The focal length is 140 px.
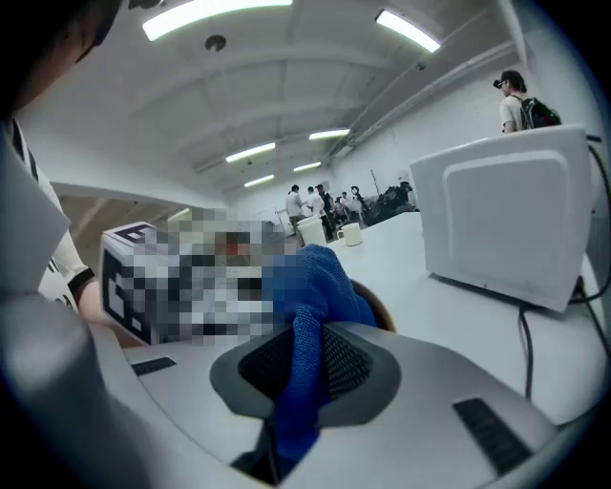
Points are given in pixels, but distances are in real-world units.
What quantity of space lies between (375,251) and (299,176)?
217.94 inches

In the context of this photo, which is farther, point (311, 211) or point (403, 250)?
point (311, 211)

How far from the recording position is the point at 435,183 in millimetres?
194

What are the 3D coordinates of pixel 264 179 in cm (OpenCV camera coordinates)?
(-173.3, -263.4, 522.3)

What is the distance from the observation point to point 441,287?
231 millimetres

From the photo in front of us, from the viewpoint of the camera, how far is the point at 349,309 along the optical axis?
0.102 meters

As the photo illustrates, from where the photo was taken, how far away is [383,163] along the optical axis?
12.752 ft

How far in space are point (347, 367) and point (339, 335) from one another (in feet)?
0.061

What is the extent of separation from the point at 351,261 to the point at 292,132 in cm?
475.4

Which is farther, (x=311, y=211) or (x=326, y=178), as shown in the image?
(x=326, y=178)

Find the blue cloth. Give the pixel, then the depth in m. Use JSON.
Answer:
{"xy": [313, 287], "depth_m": 0.100}

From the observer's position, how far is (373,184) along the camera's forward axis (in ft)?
15.022

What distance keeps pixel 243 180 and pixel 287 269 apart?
20.204ft

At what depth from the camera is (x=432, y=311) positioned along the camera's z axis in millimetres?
194

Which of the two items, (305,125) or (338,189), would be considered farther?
(338,189)

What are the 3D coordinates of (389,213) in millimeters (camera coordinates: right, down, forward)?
(1458, -603, 2418)

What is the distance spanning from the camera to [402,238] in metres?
0.539

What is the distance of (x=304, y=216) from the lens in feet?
12.001
